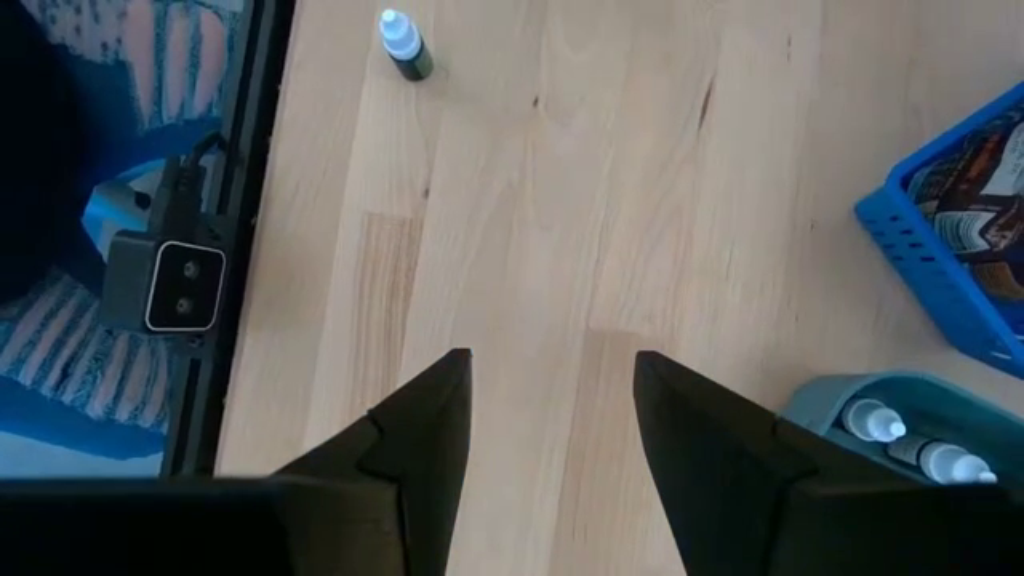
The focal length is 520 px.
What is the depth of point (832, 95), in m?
0.265
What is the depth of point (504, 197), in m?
0.279
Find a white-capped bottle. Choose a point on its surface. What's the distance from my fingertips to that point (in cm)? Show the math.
Where the fingertips would meet: pixel (560, 373), depth: about 10.9 cm
White-capped bottle: pixel (872, 421), depth: about 21.6 cm
Forward = object depth - fingertip depth = 21.6 - 10.9 = 10.7 cm
Right of the fingertips: about 14.2 cm
Down from the fingertips: about 3.9 cm
Total distance = sqrt(forward^2 + right^2 + down^2) = sqrt(10.7^2 + 14.2^2 + 3.9^2) = 18.2 cm
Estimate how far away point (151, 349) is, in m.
0.348
